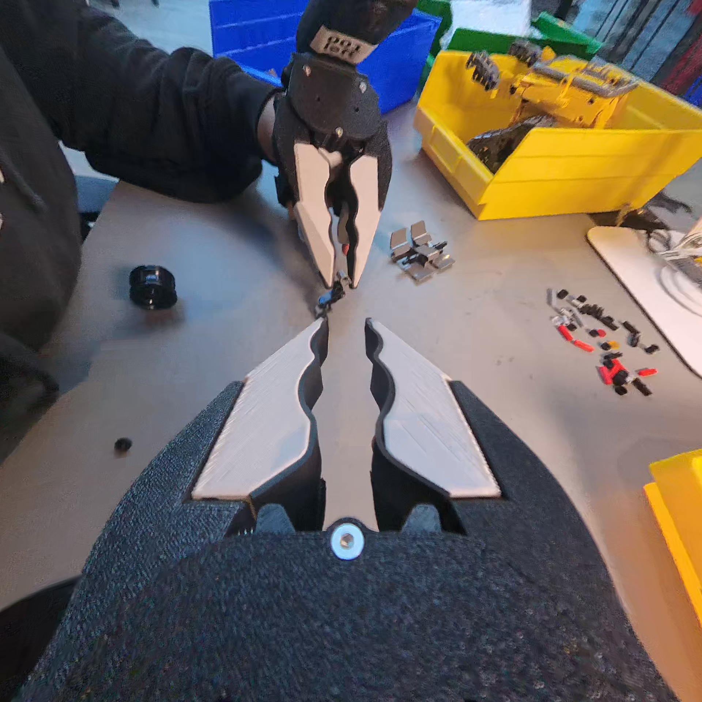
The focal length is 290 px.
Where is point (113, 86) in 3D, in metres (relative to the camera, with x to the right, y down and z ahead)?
(-0.222, -0.247, 0.275)

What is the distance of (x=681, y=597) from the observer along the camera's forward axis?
173mm

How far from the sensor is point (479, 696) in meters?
0.037

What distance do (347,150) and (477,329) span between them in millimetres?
186

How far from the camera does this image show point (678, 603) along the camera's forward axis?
6.74 inches

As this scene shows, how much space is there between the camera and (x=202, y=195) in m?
0.313

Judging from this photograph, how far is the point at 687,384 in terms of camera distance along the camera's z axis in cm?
25.9

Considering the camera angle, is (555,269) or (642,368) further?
(555,269)

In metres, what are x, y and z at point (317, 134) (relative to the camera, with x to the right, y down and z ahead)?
(-0.024, -0.158, 0.215)

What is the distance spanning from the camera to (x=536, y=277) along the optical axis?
1.034ft

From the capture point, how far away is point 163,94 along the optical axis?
280mm

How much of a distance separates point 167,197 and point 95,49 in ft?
0.399

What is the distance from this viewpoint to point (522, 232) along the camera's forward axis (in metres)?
0.358

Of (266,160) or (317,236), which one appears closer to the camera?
(317,236)

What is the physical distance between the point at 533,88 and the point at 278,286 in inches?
14.00

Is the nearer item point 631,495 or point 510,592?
point 510,592

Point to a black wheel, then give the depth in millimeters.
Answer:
(153, 284), 219 millimeters

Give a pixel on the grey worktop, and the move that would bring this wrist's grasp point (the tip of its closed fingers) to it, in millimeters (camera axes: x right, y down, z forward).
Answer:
[475, 323], offset (114, -11, 118)

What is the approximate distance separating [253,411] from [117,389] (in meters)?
0.177
